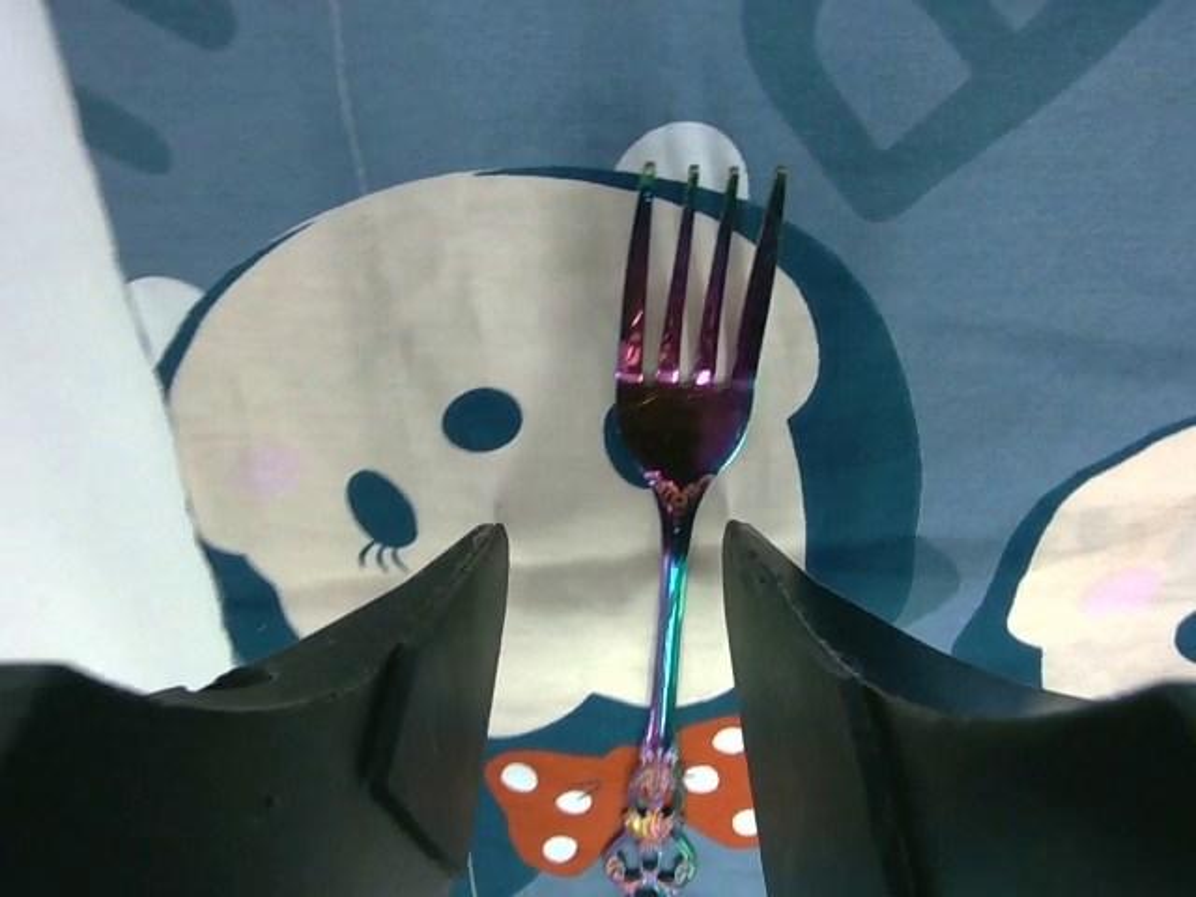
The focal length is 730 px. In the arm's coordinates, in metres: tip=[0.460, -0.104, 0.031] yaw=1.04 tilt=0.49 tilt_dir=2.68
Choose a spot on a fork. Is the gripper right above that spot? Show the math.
Fork: at (683, 425)
Spot straight below the gripper: (612, 537)
Error right in the image ≈ 0.013 m
Error up in the image ≈ 0.026 m
Image right, in the arm's axes = (cos(yaw), sin(yaw)) = (cos(1.04), sin(1.04)) = (0.506, 0.862)
Image up, in the arm's axes = (-sin(yaw), cos(yaw)) = (-0.862, 0.506)
Move = error right × image right + error up × image up = 0.013 × (0.506, 0.862) + 0.026 × (-0.862, 0.506) = (-0.016, 0.024) m
Goal = tip + move = (0.460, -0.104) + (-0.016, 0.024) = (0.444, -0.080) m
Distance to move = √((-0.016)² + 0.024²) = 0.029 m
Lined up (within 0.02 m)? 0.029 ≥ 0.02, so no
